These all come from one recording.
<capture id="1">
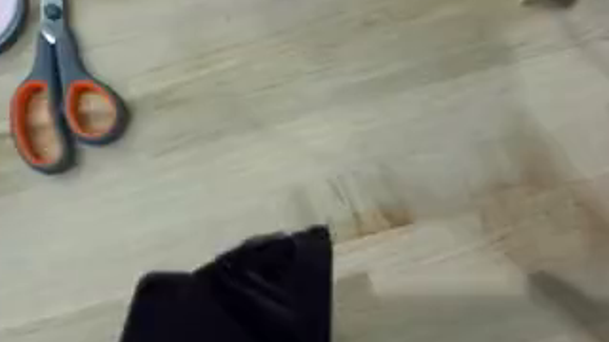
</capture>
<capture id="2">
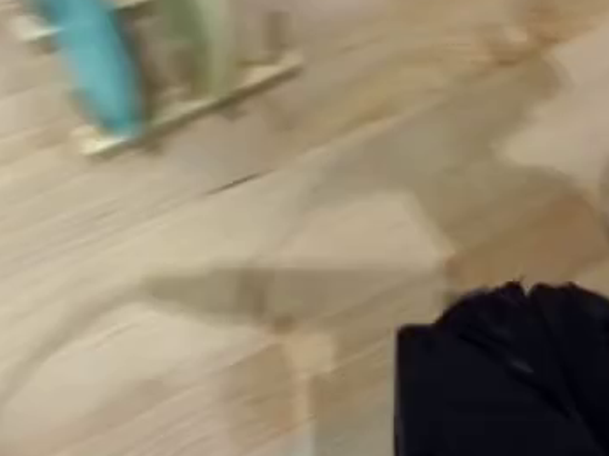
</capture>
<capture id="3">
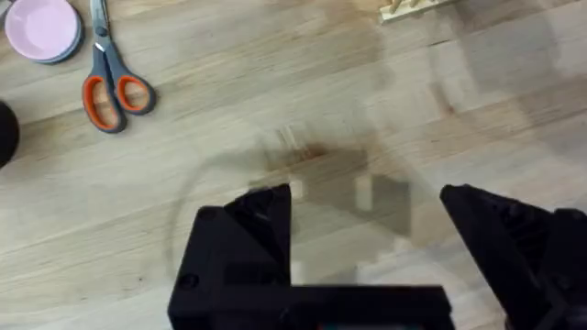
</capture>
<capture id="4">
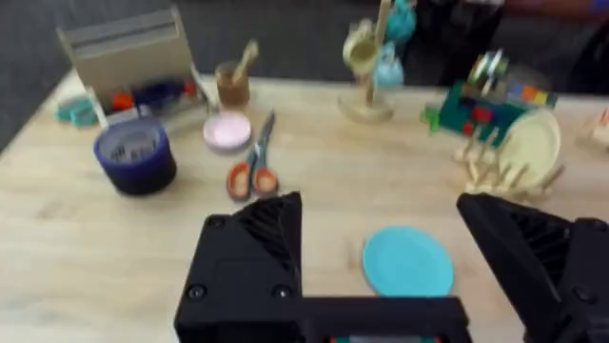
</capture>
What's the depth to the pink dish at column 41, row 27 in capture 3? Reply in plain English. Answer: About 38.7 centimeters.
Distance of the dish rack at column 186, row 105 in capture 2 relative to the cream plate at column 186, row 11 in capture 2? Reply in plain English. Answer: Just about 6.6 centimeters.
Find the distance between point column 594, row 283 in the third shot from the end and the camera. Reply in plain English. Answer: About 37.3 centimeters from the camera.
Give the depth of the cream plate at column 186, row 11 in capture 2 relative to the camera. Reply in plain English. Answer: Roughly 30.0 centimeters.
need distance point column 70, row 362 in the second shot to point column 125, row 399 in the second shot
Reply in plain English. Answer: Roughly 3.3 centimeters in a straight line.
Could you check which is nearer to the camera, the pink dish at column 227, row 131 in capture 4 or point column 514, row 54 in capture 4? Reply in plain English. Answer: The pink dish at column 227, row 131 in capture 4 is closest.
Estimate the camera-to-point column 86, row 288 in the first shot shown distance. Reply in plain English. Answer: 46.8 centimeters or so.
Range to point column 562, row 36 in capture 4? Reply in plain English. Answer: Its depth is about 256.9 centimeters.
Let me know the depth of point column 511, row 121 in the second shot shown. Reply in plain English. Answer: 38.9 centimeters.
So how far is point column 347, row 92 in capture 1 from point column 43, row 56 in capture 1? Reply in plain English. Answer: About 21.8 centimeters apart.
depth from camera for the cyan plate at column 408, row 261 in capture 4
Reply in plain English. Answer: Depth: 45.3 centimeters.
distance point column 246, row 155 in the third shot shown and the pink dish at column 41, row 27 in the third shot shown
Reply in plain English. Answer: Looks like 27.9 centimeters.
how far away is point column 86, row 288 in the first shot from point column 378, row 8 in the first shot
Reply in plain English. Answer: Approximately 27.8 centimeters.
